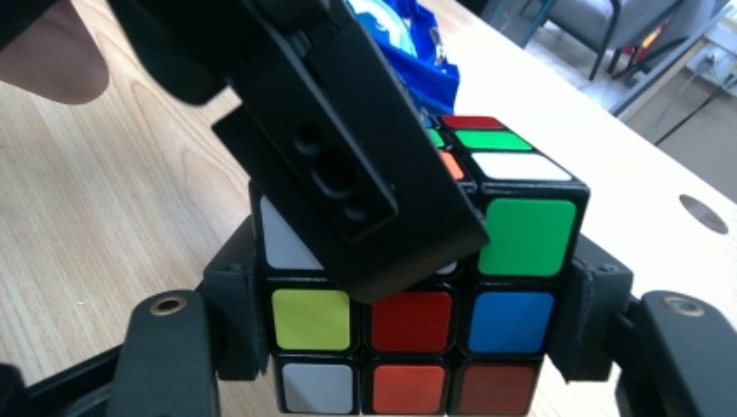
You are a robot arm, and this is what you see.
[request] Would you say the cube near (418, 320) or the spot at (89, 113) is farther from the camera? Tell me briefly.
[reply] The spot at (89, 113).
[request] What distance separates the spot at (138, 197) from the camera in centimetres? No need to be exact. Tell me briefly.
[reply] Maybe 16 cm.
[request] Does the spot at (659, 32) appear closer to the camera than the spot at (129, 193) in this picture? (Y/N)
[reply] N
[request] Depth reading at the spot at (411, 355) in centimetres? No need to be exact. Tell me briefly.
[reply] 7 cm or so.
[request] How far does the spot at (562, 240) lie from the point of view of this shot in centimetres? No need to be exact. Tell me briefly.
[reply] It's 7 cm away.
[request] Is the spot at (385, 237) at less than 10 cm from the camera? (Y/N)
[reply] Y
